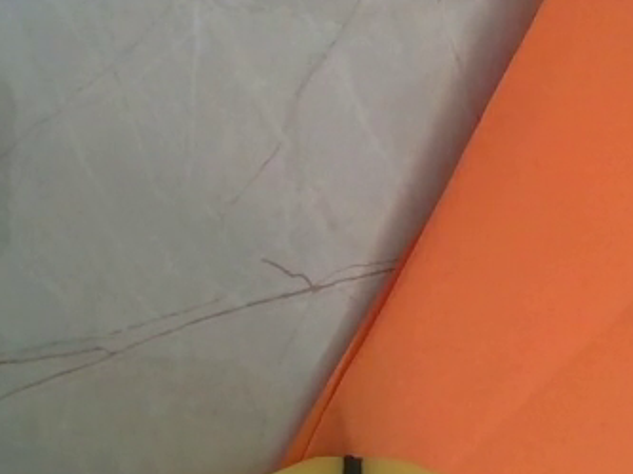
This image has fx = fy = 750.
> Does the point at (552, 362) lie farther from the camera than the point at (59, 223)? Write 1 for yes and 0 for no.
1
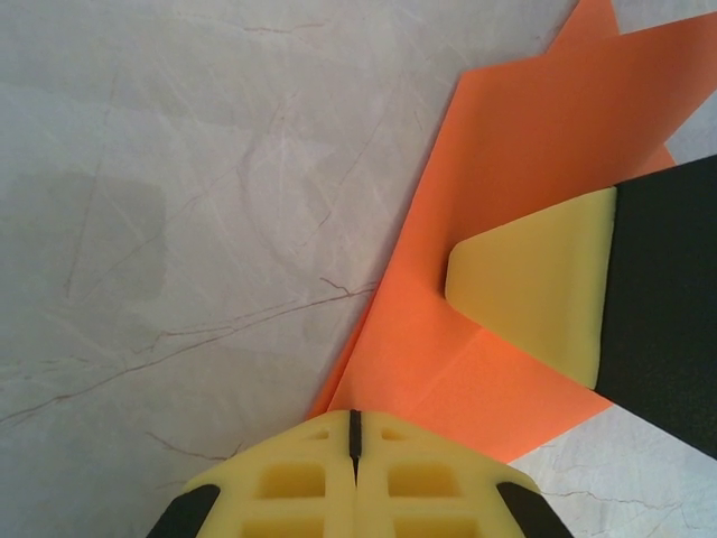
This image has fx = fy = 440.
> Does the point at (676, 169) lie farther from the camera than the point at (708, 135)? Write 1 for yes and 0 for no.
0
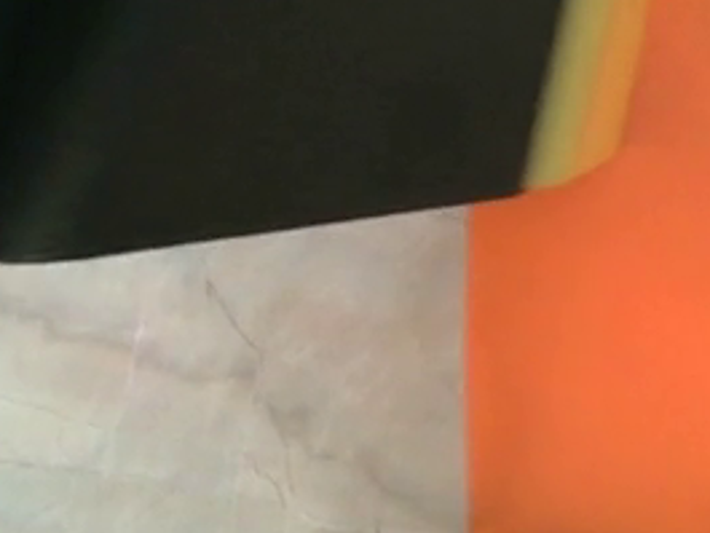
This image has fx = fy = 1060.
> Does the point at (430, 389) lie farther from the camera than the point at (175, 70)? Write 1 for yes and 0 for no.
1
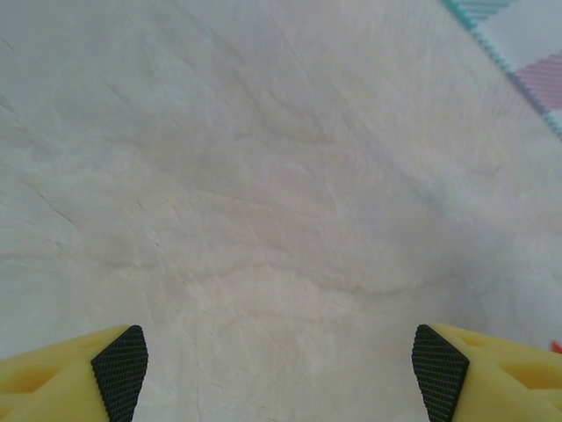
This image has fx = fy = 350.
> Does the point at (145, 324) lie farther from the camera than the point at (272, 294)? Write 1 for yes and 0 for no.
0
